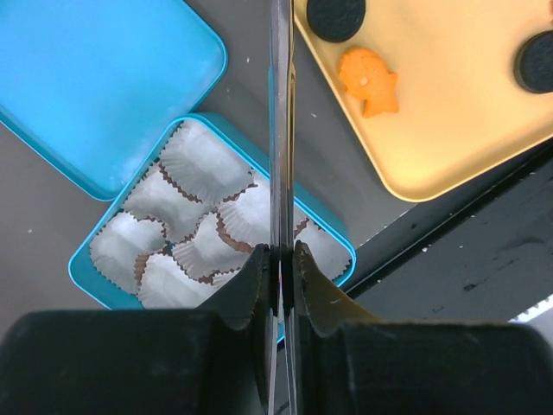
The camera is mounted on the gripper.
In camera coordinates, pixel (x=365, y=84) has a depth of 26.6 cm.
The distance from the camera to pixel (x=162, y=233) comes out to 30.8 cm.
In the real scene, pixel (x=326, y=153) and pixel (x=162, y=233) are separated by 16.5 cm, point to point.
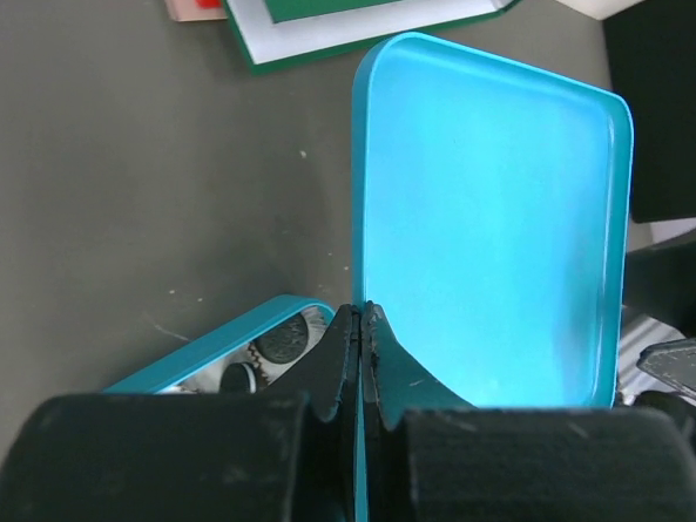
In camera coordinates, pixel (x=29, y=121) has a depth of 30.1 cm.
The distance from the camera to pixel (x=694, y=189) comes out to 56.8 cm.
In the real scene, pixel (x=221, y=190) and pixel (x=505, y=261) are separated by 23.8 cm, point to point.
